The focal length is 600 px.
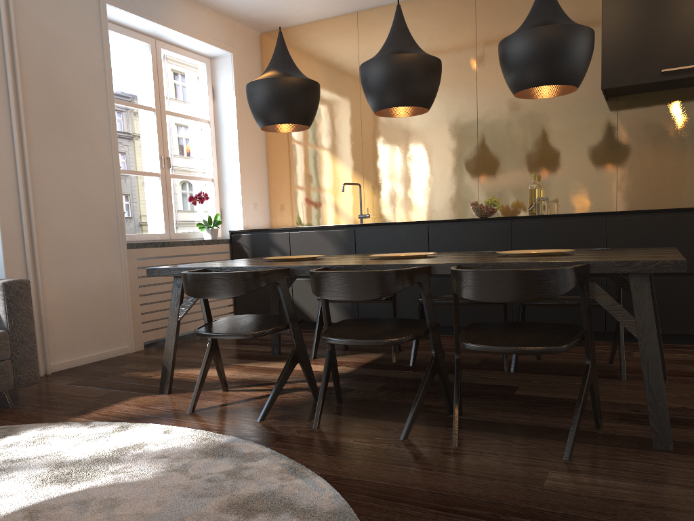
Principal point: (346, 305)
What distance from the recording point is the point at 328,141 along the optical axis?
223 inches

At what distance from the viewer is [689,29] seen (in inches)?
152

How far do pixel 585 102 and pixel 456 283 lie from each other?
10.5 feet

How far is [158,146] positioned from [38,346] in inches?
80.4

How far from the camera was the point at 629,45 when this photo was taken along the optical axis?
13.2 feet

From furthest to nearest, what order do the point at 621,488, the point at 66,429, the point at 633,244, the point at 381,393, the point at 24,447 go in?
the point at 633,244 → the point at 381,393 → the point at 66,429 → the point at 24,447 → the point at 621,488

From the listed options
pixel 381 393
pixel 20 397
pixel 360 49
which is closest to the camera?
pixel 381 393

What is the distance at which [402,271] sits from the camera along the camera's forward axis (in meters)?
2.32

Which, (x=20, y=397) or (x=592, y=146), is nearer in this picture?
(x=20, y=397)

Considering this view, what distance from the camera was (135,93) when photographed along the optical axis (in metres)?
21.0

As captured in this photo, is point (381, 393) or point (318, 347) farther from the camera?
point (318, 347)

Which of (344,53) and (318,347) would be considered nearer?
(318,347)

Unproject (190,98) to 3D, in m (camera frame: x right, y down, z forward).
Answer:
(-12.87, -16.95, 49.15)

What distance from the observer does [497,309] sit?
14.5 ft

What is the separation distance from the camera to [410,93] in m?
2.86

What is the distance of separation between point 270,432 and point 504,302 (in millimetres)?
1115

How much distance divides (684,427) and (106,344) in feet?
11.8

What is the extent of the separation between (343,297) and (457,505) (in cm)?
91

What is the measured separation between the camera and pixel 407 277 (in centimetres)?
234

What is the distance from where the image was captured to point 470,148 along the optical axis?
507 centimetres

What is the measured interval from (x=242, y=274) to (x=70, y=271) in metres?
1.99

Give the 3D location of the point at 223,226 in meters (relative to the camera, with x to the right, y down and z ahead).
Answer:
(-1.18, -0.76, 5.76)

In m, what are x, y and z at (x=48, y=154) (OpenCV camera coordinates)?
(-1.91, -0.97, 3.84)
